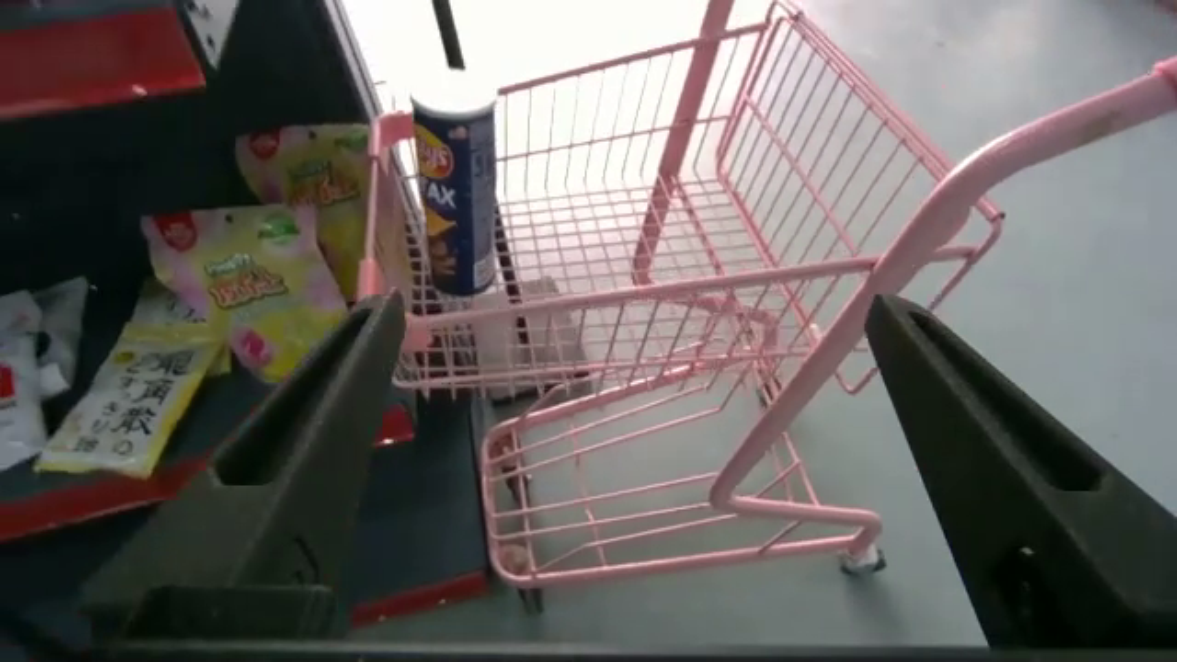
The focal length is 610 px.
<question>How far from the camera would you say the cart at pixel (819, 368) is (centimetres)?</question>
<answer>Approximately 51.1 cm.</answer>
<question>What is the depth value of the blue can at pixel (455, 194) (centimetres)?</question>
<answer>I'd estimate 53.2 cm.</answer>
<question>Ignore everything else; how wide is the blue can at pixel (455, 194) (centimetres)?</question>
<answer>That'd be about 6.5 cm.</answer>
